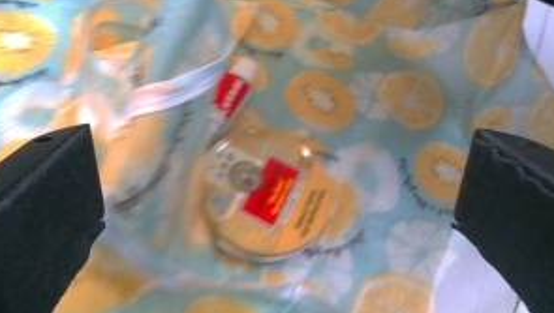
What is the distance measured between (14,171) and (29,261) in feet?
0.05

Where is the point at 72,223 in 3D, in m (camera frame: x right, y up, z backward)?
(-0.042, -0.014, -0.079)

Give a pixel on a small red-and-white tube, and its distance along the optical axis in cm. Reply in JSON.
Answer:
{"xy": [231, 94], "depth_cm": 23.8}

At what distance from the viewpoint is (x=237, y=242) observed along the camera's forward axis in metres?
0.19

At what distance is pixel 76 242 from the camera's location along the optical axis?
0.08 metres

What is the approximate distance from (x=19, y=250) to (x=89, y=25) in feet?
0.76

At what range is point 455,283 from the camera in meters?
0.23

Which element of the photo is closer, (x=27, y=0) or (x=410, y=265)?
(x=410, y=265)

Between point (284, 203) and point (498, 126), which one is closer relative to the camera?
point (284, 203)

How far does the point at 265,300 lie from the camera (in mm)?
164

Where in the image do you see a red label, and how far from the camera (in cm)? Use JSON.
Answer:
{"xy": [267, 199], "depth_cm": 20.5}

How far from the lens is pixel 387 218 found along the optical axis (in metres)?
0.24

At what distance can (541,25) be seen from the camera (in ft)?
1.21

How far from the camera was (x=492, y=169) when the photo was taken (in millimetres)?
86

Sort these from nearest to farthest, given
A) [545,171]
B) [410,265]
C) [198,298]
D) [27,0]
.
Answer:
[545,171] → [198,298] → [410,265] → [27,0]

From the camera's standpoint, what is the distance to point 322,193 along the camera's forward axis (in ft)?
0.71

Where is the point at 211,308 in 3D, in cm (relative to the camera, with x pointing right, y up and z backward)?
(-2.5, -5.8, -15.1)

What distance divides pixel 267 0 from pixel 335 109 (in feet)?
0.33

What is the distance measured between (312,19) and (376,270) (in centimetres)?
18.7
